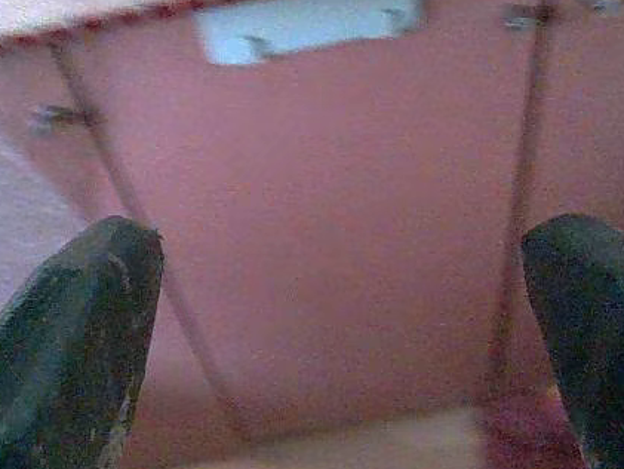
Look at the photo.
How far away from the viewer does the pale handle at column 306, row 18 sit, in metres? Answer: roughly 0.396 metres
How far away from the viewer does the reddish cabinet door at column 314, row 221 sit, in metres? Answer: roughly 0.563 metres
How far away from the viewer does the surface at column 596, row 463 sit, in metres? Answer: roughly 0.082 metres
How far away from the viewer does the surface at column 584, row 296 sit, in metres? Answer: roughly 0.081 metres
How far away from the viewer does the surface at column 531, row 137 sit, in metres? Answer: roughly 0.525 metres
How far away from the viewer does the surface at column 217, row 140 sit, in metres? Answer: roughly 0.472 metres
